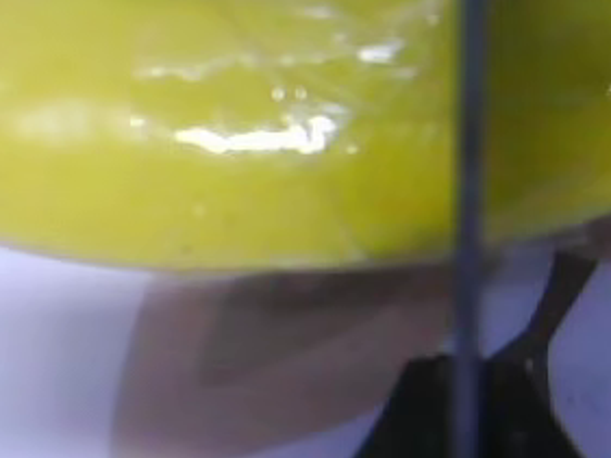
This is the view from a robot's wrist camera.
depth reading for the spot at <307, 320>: 13 cm
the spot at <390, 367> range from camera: 13 cm
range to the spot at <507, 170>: 10 cm
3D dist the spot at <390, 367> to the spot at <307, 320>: 1 cm
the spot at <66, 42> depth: 10 cm
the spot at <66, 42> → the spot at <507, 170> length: 4 cm
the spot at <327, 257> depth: 11 cm
